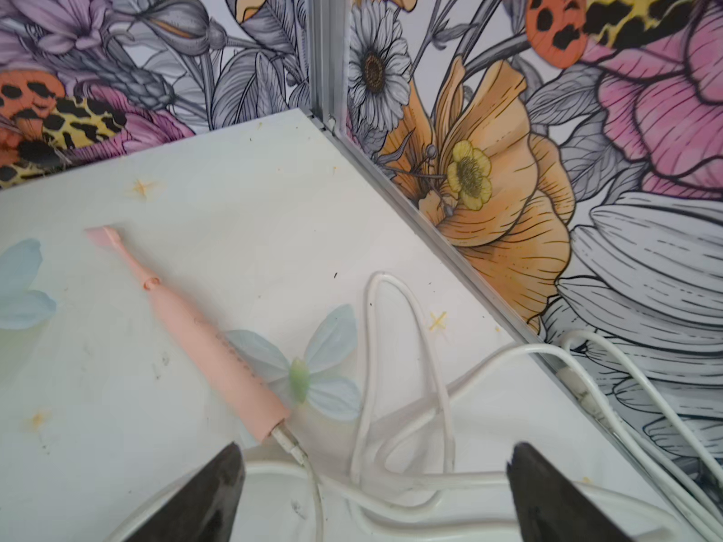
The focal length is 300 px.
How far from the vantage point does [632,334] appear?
241 mm

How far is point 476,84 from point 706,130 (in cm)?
16.2

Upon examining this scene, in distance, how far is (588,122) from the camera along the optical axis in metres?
0.21

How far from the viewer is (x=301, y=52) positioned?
0.40 m

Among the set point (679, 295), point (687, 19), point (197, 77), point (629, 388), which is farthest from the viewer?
point (197, 77)

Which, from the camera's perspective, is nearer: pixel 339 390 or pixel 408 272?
pixel 339 390

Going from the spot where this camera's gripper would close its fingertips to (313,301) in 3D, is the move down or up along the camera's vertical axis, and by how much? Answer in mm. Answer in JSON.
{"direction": "up", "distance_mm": 29}

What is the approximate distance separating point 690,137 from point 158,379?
37.3 centimetres

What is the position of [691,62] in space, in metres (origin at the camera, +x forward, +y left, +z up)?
(0.160, -0.180, 0.106)

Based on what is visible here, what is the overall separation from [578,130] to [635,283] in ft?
0.39

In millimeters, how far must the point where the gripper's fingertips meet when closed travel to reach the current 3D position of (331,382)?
145

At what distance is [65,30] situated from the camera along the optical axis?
276 mm

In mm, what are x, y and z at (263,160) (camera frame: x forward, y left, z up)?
(361, 112, 118)

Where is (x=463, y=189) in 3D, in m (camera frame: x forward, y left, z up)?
(0.333, -0.114, 0.084)

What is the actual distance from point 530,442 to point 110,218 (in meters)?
0.41

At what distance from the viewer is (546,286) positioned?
0.29 metres

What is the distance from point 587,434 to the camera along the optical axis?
8.84 inches

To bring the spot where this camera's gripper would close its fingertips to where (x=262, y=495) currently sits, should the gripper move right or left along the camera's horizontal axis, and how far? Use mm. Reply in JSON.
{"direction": "left", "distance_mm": 68}

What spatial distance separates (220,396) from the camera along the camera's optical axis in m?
0.22

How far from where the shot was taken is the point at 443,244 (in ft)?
1.27

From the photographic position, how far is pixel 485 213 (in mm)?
319

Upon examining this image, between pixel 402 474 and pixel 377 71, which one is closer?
pixel 402 474

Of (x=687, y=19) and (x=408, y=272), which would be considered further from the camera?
(x=408, y=272)

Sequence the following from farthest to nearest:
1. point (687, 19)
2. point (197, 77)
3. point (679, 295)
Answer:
point (197, 77) > point (679, 295) > point (687, 19)

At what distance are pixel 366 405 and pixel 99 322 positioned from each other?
215 millimetres

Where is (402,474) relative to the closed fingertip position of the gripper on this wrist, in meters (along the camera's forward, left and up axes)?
(0.108, -0.023, -0.075)

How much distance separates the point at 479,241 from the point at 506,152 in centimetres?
9.8
